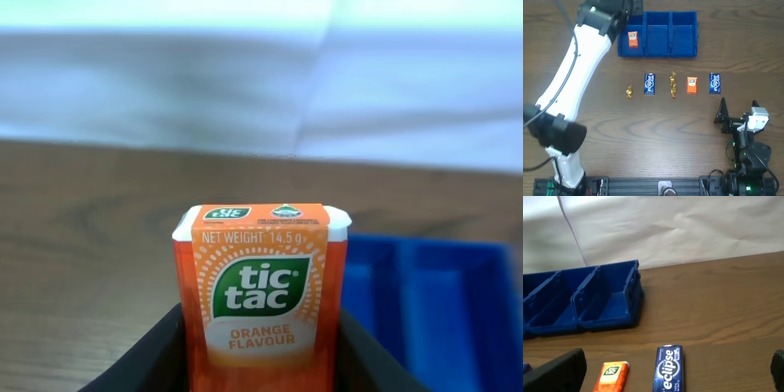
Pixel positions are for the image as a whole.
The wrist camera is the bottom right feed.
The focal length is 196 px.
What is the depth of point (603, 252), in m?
0.593
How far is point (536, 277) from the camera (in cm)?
48.2
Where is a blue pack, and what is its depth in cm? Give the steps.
Pixel: (668, 371)
Opposite edges: (655, 369), (683, 369)
Apparent size = 683 - 655 = 28 px
Real size ≈ 3.9 cm
Distance from the camera = focal length * real size / apparent size = 196 * 3.9 / 28 = 27.3 cm
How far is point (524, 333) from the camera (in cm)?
36.8
